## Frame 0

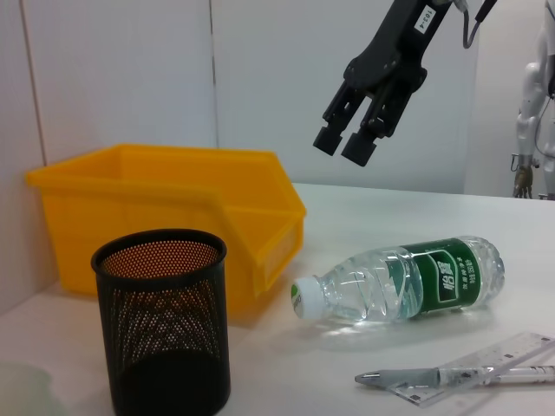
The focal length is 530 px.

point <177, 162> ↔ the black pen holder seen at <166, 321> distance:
27.6 cm.
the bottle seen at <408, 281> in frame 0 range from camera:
42.5 cm.
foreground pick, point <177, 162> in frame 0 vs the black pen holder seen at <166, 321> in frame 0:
The black pen holder seen at <166, 321> in frame 0.
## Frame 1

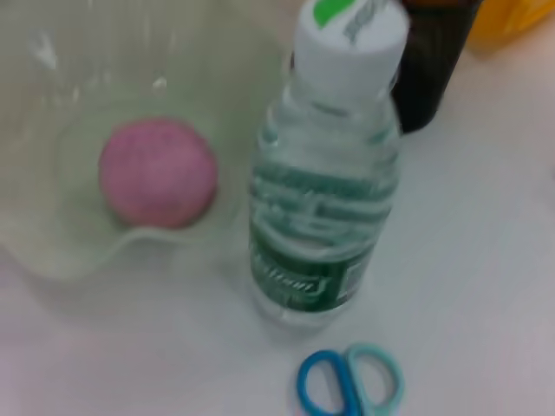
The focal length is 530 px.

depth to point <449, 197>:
33.9 cm.
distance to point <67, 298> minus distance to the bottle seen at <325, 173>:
10.6 cm.
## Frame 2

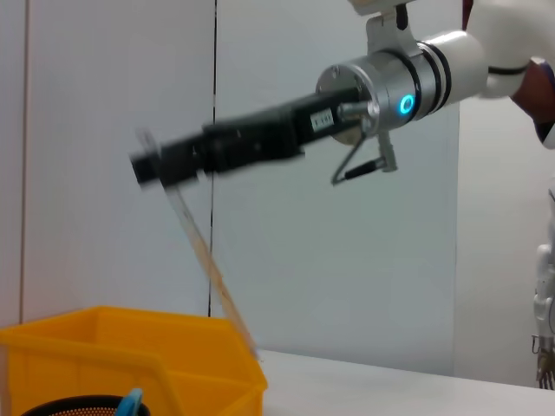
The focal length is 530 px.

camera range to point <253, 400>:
51.1 cm.
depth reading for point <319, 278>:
85.8 cm.
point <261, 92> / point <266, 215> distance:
20.7 cm.
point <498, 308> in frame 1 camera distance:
29.6 cm.
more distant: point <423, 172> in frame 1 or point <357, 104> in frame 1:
Point <423, 172> in frame 1.
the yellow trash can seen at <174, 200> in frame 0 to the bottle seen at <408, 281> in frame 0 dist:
19.9 cm.
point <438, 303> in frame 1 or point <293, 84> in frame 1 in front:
Point <293, 84> in frame 1.
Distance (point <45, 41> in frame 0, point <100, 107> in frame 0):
10.1 cm.
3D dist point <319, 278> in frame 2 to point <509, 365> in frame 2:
169.0 cm.
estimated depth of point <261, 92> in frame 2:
88.6 cm.
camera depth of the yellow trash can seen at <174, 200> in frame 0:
42.7 cm.
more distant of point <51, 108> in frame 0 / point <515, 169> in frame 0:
Point <515, 169> in frame 0.
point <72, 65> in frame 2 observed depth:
59.6 cm.
